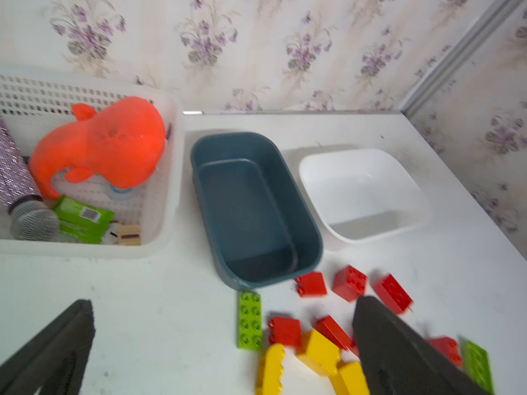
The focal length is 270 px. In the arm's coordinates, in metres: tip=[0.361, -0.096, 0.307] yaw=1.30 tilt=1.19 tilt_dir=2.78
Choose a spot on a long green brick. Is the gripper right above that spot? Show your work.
Long green brick: pixel (249, 319)
Going straight down, the gripper lands at: (173, 379)
Offset right in the picture ≈ 0.096 m
Offset up in the picture ≈ 0.062 m
Picture right, in the arm's axes = (cos(yaw), sin(yaw)) = (cos(1.30), sin(1.30)) = (0.267, 0.964)
Picture up, in the arm's axes = (-sin(yaw), cos(yaw)) = (-0.964, 0.267)
Move = offset right × picture right + offset up × picture up = 0.096 × (0.267, 0.964) + 0.062 × (-0.964, 0.267) = (-0.034, 0.109) m
New position = tip + move = (0.361, -0.096) + (-0.034, 0.109) = (0.327, 0.013) m
Distance to move = √((-0.034)² + 0.109²) = 0.114 m
Lined up (within 0.02 m)? 0.114 ≥ 0.02, so no
